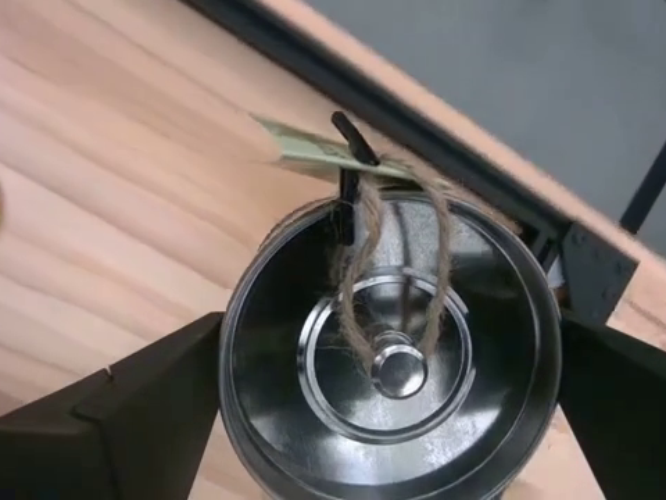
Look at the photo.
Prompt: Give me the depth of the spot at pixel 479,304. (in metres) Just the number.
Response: 0.100

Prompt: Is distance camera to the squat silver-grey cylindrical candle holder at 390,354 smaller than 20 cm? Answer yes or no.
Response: yes

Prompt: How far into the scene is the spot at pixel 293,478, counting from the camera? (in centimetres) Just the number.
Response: 9.8

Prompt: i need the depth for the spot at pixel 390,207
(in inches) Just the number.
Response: 3.9

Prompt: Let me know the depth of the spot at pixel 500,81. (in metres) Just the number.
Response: 1.196

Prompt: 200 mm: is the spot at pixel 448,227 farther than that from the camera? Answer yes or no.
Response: no

